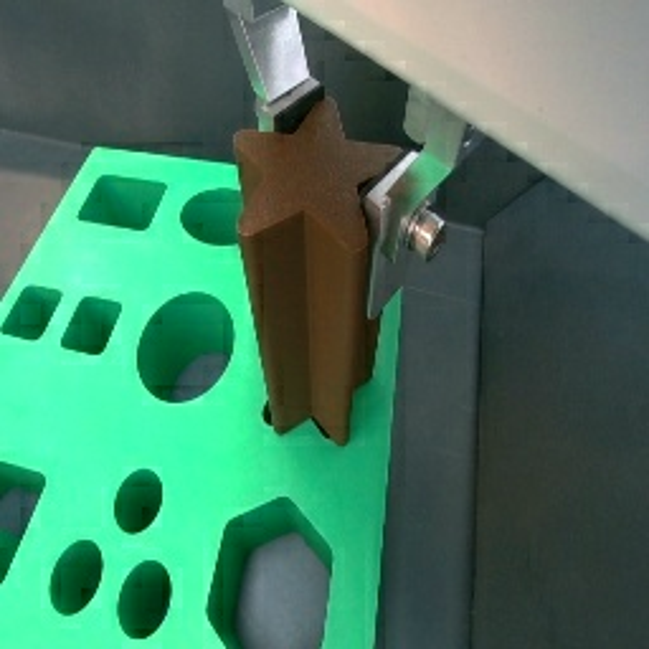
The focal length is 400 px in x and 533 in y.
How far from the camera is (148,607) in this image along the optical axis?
18.1 cm

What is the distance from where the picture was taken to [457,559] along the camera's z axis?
211 millimetres

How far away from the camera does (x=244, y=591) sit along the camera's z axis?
0.672ft

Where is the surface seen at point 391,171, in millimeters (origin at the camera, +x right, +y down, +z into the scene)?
(22, -34, 118)

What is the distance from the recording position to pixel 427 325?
0.274m

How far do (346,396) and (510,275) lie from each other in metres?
0.168

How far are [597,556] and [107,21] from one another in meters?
0.399

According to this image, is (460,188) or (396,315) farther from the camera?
(460,188)

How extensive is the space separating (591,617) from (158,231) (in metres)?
0.265

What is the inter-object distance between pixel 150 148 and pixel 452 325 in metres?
0.282

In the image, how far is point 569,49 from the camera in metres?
0.061

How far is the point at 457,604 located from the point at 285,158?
0.185 metres

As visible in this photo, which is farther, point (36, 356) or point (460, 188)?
point (460, 188)

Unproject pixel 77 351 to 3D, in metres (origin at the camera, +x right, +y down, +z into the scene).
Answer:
(-0.141, 0.012, 0.230)

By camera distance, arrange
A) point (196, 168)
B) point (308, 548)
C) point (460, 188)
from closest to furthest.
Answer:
point (308, 548) → point (196, 168) → point (460, 188)

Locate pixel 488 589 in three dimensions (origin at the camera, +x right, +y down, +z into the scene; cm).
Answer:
(8.4, 9.8, 19.3)

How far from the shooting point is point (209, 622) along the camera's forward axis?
0.517ft

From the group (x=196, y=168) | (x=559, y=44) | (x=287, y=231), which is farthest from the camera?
(x=196, y=168)

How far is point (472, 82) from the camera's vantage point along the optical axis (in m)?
0.071

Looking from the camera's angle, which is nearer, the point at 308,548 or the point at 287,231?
the point at 287,231

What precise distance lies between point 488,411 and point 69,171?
374 mm

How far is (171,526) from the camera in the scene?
17.4 centimetres

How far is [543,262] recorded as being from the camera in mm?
246
